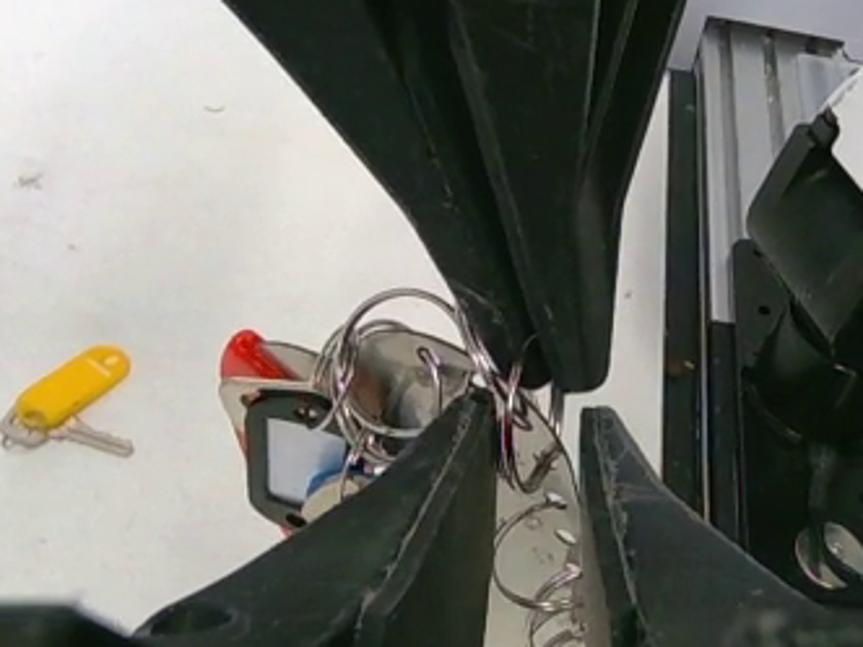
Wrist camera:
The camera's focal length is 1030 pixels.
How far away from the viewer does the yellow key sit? ~411 millimeters
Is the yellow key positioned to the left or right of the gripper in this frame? left
